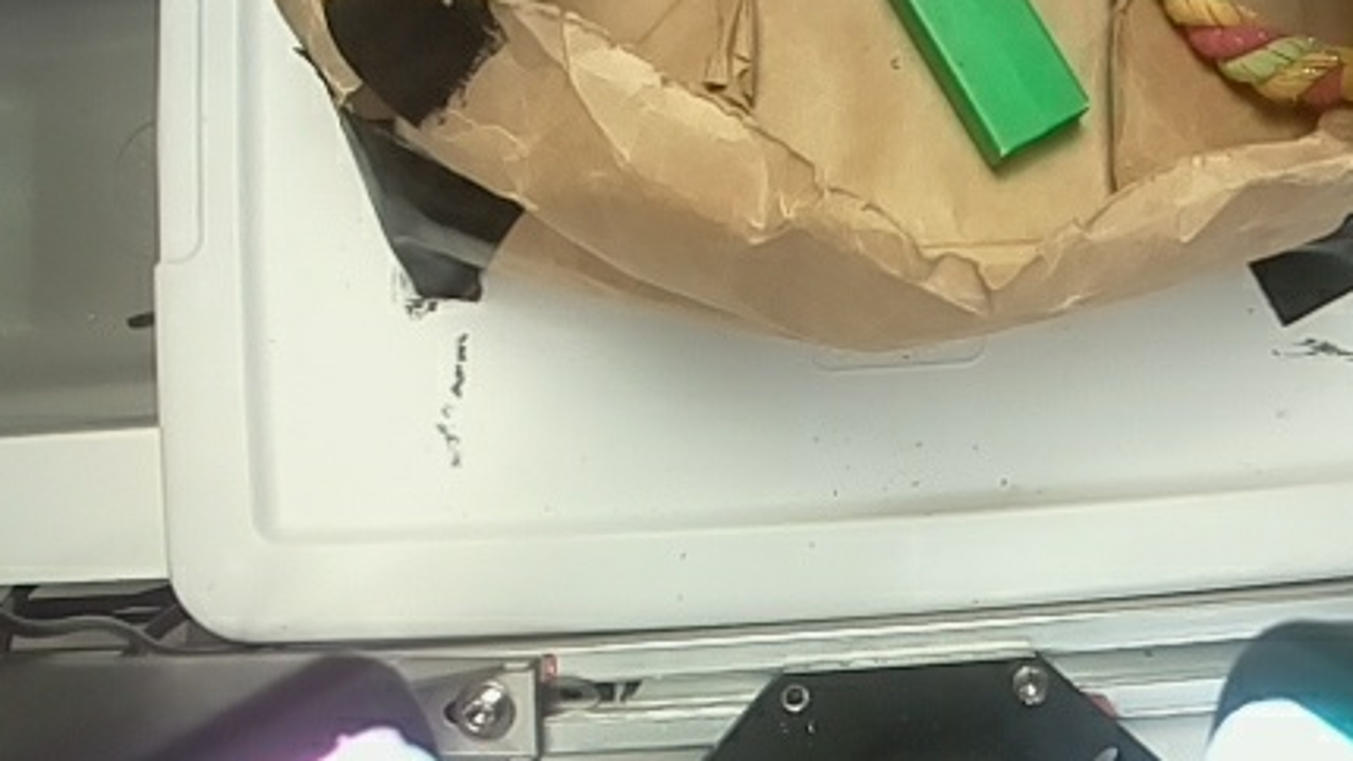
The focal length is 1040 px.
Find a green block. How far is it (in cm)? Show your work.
Location: (970, 17)
Endpoints: (932, 72), (1034, 10)
Size in the image = sqrt((1034 - 932)^2 + (72 - 10)^2) = 119 px
True size ≈ 3.2 cm
Distance = focal length * true size / size in the image = 1040 * 3.2 / 119 = 28.0 cm
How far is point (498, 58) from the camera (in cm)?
16.7
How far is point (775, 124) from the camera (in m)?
0.287
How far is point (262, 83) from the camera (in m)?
0.292
